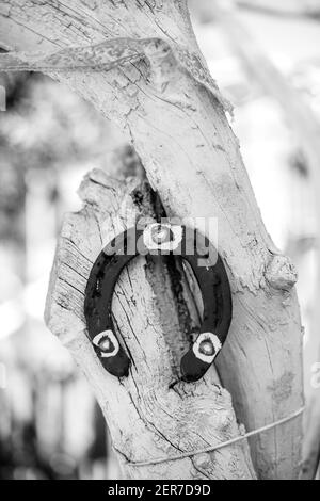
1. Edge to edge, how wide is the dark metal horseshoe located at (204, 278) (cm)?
12.5
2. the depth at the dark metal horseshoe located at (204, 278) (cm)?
76.9
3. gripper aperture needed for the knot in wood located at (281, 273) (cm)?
2.6
